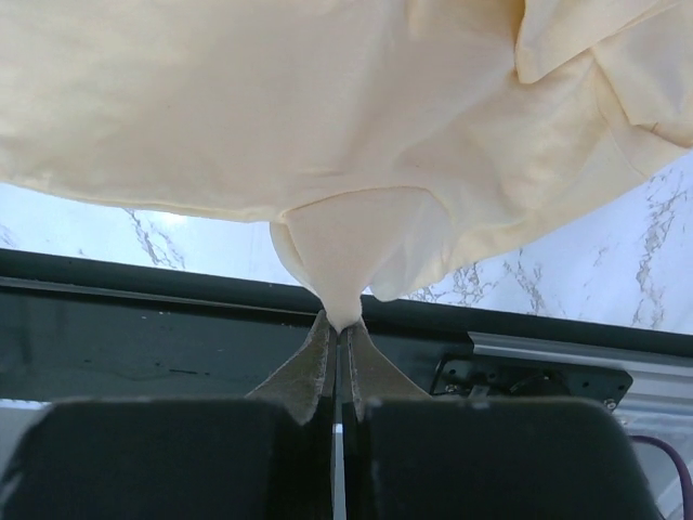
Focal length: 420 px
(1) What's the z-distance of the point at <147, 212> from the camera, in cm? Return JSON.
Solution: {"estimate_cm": 30.6}
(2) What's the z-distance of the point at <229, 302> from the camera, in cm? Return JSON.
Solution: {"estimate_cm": 35.4}
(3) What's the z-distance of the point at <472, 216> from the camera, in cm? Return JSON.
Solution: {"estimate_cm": 30.4}
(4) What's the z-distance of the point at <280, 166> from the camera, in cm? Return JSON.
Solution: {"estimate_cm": 29.0}
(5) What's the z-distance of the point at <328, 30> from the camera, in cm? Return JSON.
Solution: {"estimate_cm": 25.2}
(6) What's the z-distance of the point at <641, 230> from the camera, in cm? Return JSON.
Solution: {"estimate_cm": 34.3}
